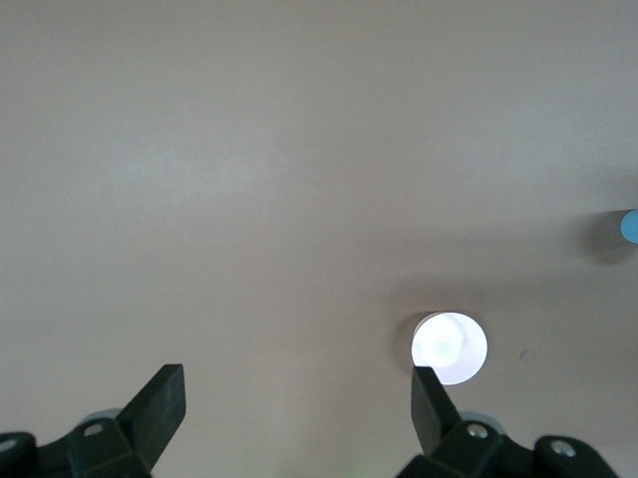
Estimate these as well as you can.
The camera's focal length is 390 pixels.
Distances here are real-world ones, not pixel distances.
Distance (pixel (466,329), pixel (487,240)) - 6 inches
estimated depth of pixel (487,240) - 25 inches
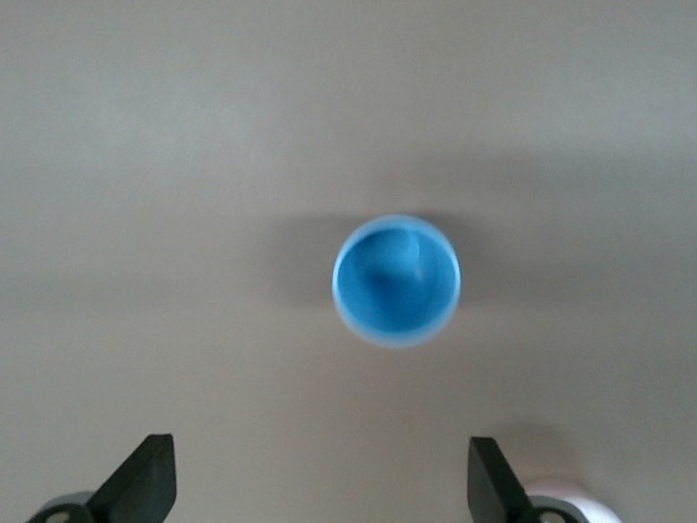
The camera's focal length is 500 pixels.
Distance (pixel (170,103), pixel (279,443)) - 12 inches
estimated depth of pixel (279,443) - 18 inches
